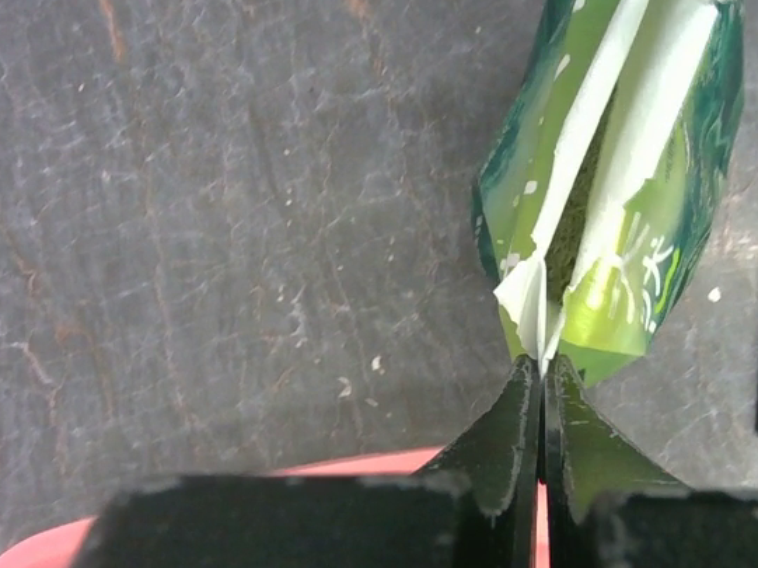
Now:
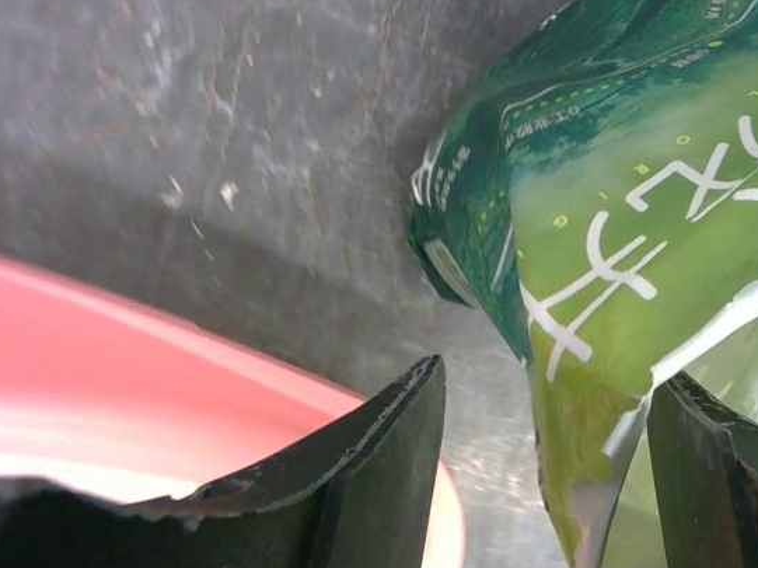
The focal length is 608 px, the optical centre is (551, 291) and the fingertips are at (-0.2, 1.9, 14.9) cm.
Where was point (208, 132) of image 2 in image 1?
[342, 332]
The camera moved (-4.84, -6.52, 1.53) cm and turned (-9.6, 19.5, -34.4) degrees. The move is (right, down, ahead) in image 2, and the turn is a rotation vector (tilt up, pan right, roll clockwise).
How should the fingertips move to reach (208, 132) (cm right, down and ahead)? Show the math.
Match in image 1: (342, 332)
Lens distortion: small
With the camera's turn undone = (342, 332) rotated by (9.6, -19.5, 34.4) degrees = (125, 8)
Shift in y = 8 - 132 = -124 px
Pixels from centre = 8 - 291 = -283 px
Depth = (focal length × move down - pixels from centre × move ahead) / shift = (608 × (-6.52) - (-283) × 1.53) / (-124) = (-3964.16 - (-432.99)) / (-124) = -3531.17 / (-124) = 28.5 cm
Right of the camera ≈ -16.3 cm
Down from the camera ≈ -7.6 cm
Offset = (right, down, depth) - fingertips = (-16.3, -7.6, 28.5) - (-0.2, 1.9, 14.9) = (-16.1, -9.5, 13.6) cm
Between the fingers? no
